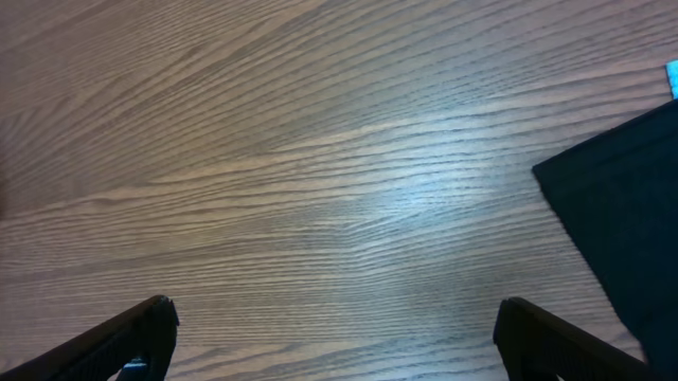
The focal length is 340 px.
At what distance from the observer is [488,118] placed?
244 millimetres

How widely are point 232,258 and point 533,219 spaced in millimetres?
241

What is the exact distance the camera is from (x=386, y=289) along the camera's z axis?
0.260 m

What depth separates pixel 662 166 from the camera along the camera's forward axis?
0.205 meters

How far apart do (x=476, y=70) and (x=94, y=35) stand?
0.405 meters

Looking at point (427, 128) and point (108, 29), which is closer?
point (427, 128)

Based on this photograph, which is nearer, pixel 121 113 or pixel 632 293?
pixel 632 293

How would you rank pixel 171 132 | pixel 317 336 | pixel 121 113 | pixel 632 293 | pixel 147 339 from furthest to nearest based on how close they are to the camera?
pixel 121 113
pixel 171 132
pixel 317 336
pixel 632 293
pixel 147 339

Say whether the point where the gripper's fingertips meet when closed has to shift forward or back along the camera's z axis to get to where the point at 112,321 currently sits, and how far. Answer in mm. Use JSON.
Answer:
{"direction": "back", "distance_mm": 20}

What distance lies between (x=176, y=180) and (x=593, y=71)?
348 millimetres

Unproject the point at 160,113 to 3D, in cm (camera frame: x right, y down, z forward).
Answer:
(-17.6, -7.6, 34.3)

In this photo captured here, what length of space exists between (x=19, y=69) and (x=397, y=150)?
0.479 m

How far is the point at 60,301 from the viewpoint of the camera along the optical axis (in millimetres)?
370

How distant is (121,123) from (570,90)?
1.329ft

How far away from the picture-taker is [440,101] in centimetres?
25.6

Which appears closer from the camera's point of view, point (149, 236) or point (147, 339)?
point (147, 339)

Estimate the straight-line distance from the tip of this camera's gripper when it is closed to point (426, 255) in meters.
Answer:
0.171

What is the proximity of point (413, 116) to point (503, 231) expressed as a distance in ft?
0.343

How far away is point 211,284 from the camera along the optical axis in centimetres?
31.0

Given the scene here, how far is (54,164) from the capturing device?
1.275 feet

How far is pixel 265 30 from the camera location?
12.18 inches

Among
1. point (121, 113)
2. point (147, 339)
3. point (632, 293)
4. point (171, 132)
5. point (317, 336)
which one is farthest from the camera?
point (121, 113)

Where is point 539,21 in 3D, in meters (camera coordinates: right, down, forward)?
(0.142, -0.117, 0.238)

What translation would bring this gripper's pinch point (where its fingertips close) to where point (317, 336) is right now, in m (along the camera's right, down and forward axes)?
(-0.015, 0.083, 0.180)

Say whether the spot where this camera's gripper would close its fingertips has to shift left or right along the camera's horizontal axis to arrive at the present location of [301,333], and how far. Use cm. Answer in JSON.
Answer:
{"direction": "left", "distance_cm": 2.8}

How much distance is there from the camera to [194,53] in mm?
334

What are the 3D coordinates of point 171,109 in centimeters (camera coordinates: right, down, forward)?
(-16.3, -7.9, 33.9)
